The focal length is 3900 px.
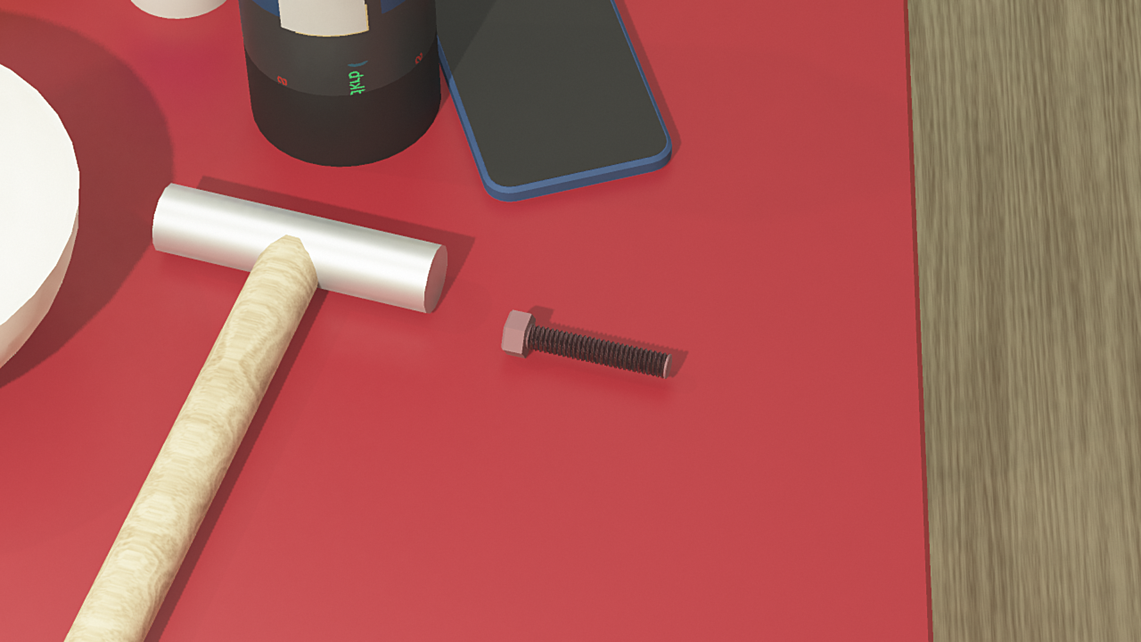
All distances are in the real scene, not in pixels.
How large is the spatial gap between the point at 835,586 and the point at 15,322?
12.14 inches

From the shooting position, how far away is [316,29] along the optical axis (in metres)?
1.476

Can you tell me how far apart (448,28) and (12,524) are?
289 millimetres

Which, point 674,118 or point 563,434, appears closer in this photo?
point 563,434

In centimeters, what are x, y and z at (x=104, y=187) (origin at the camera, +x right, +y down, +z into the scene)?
(-18.2, -5.2, 152.8)

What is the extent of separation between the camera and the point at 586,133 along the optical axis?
1.530 metres

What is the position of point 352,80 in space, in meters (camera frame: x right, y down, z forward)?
(-0.084, -0.092, 1.497)

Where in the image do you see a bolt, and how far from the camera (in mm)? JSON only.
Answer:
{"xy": [579, 347], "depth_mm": 1455}

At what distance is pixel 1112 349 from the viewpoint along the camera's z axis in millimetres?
2680

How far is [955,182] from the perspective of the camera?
2.786 meters

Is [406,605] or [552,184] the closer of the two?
[406,605]

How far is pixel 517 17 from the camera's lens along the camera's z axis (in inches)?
61.94

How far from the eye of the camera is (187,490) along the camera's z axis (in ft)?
4.583

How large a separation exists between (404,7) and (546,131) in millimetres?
85

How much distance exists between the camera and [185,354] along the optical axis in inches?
57.88

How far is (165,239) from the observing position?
1488 mm
